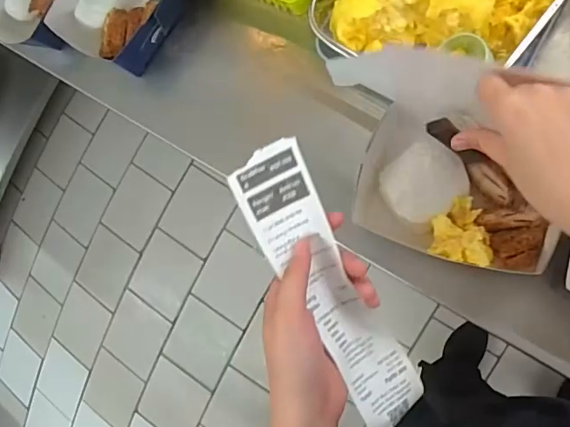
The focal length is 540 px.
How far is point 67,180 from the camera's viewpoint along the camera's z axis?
5.124ft

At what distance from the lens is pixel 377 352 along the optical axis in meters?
0.379

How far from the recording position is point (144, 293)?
148.0 centimetres

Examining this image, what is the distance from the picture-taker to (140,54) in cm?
62.8

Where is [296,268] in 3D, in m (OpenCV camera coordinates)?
(0.008, 0.037, 0.359)

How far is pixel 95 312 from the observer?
1.495 m

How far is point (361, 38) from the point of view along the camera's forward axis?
1.710ft

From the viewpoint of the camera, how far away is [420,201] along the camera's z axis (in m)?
0.467

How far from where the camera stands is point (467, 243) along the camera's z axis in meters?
0.452

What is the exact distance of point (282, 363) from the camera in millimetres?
336

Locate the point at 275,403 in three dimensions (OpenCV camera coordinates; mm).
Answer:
(-10, 122, 337)
